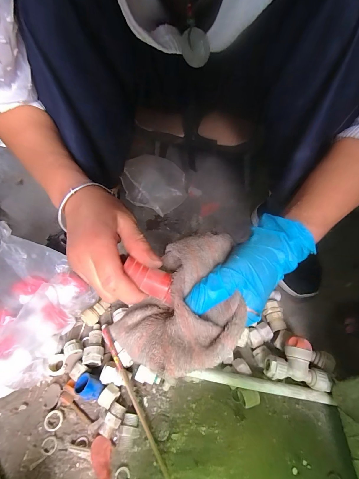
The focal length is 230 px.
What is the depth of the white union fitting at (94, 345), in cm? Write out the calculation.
Edge pixels: (99, 324), (90, 366)
True size ≈ 7.5 cm
Apparent size = √((99 - 90)² + (366 - 324)²) = 43 px
Depth = focal length · true size / apparent size = 230 · 7.5 / 43 = 40.1 cm
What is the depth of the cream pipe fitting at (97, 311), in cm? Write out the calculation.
Edge pixels: (84, 323), (105, 302)
True size ≈ 5.7 cm
Apparent size = √((105 - 84)² + (323 - 302)²) = 30 px
Depth = focal length · true size / apparent size = 230 · 5.7 / 30 = 43.7 cm
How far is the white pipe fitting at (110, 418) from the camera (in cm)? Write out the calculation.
Edge pixels: (120, 404), (104, 437)
True size ≈ 5.3 cm
Apparent size = √((120 - 104)² + (437 - 404)²) = 37 px
Depth = focal length · true size / apparent size = 230 · 5.3 / 37 = 32.9 cm
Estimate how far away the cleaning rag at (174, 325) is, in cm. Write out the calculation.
Edge pixels: (177, 240), (177, 378)
True size ≈ 12.6 cm
Apparent size = 378 - 240 = 138 px
Depth = focal length · true size / apparent size = 230 · 12.6 / 138 = 21.0 cm
